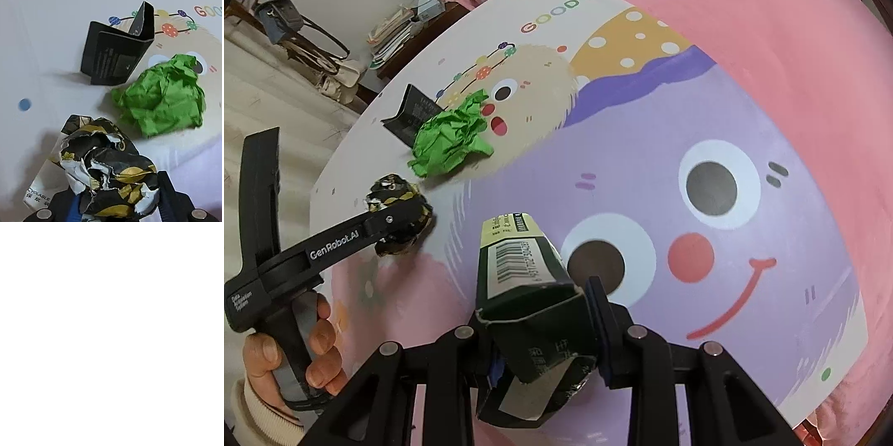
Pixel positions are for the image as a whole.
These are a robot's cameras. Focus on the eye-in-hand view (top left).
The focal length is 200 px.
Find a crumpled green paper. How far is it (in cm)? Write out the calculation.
Location: (161, 97)
Edges: (152, 66), (165, 133)
Size in pixels = √((165 - 152)² + (133 - 66)²) = 68 px
Real size ≈ 4.7 cm
Distance from the camera = focal length × real size / size in pixels = 200 × 4.7 / 68 = 13.8 cm
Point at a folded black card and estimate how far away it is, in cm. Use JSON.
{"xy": [115, 51], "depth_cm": 12.2}
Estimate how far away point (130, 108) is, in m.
0.13
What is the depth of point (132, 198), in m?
0.10
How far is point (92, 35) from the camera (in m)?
0.12
